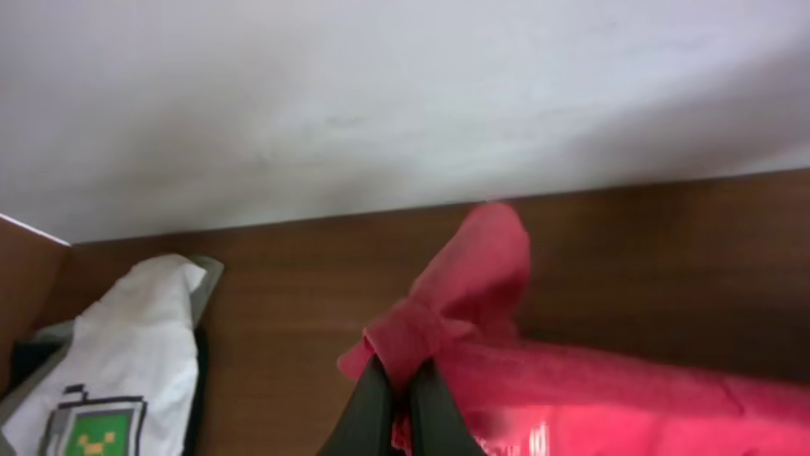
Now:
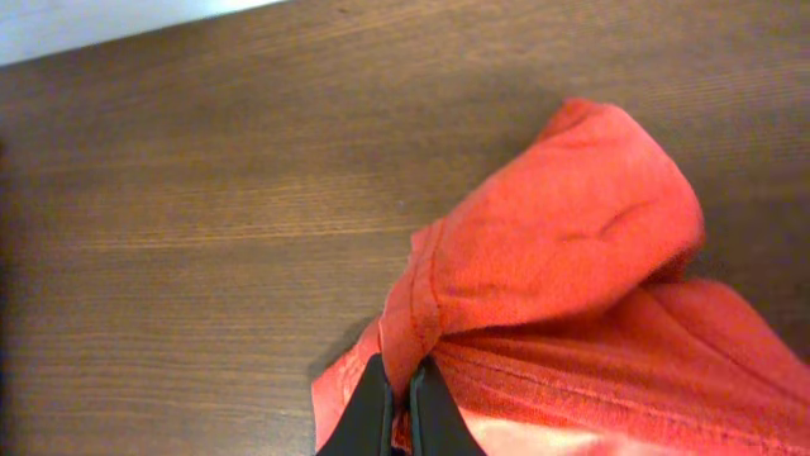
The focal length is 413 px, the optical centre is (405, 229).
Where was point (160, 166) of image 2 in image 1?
[325, 287]
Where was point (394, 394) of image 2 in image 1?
on the gripper
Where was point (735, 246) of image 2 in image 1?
[621, 340]
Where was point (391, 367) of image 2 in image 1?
on the gripper
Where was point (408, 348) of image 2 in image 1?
on the gripper
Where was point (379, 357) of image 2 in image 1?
on the gripper
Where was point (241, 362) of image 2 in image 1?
hidden
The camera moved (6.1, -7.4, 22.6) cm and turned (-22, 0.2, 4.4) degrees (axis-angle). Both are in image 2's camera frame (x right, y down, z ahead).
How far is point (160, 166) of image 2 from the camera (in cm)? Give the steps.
Same point in image 1: (325, 287)
Lens distortion: small
Corrected for the turn = (325, 287) rotated by (22, -0.2, -4.4) degrees = (321, 132)
Disparity in x = 321 - 160 = 161 px
Pixels from centre = 321 - 405 = -84 px
Depth = (focal length · move right - pixels from centre · move ahead) / disparity = (413 · 6.1 - (-84) · 22.6) / 161 = (2519.3 - (-1898.4)) / 161 = 4417.7 / 161 = 27.4 cm
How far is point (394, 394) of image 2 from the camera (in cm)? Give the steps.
Same point in image 1: it moves with the camera, so can't triangulate
Depth by eye ≈ 7.7 cm
